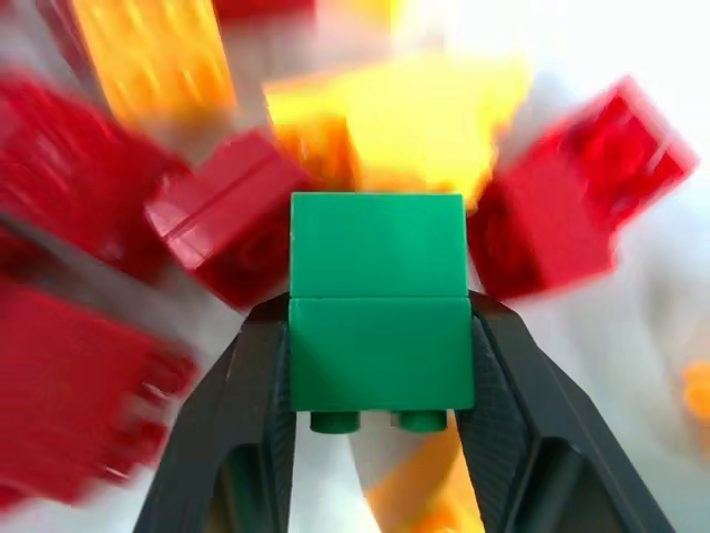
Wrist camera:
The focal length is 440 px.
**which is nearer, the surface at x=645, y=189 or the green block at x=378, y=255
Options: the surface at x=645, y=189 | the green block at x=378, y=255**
the green block at x=378, y=255

